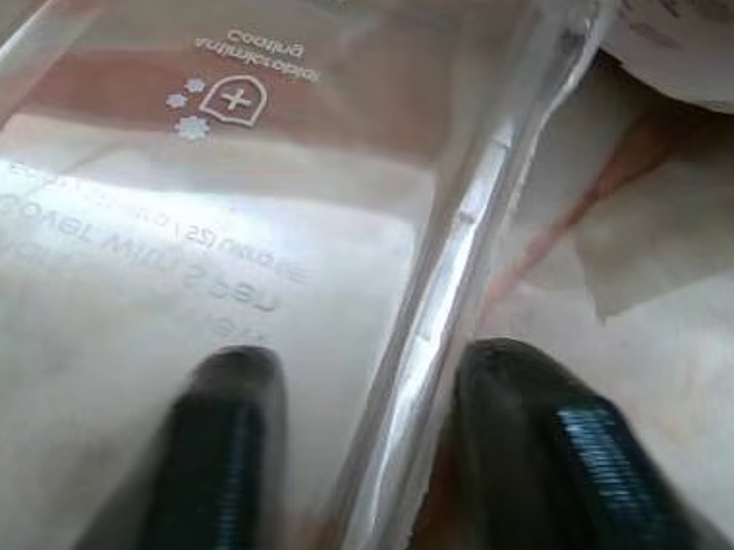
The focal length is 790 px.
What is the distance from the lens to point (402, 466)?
0.328 ft

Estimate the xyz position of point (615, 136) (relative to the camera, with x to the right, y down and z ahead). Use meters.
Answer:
(0.044, -0.025, 0.145)

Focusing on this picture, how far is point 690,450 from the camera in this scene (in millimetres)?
110

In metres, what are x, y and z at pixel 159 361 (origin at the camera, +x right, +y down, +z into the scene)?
(-0.030, 0.012, 0.109)

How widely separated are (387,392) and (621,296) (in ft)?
0.141

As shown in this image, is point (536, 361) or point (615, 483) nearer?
point (615, 483)

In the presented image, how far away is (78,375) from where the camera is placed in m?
0.106

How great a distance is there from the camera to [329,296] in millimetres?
117

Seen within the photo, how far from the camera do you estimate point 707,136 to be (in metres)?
0.147

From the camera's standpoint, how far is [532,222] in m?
0.132

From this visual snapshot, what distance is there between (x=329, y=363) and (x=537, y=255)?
4.1 cm

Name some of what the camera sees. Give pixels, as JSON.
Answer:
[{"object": "clear plastic packaging tray", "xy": [172, 145]}]

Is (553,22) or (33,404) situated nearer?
(33,404)

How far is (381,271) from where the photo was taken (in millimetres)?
120

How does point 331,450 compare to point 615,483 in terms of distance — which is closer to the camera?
point 615,483

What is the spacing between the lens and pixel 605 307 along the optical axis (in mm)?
124
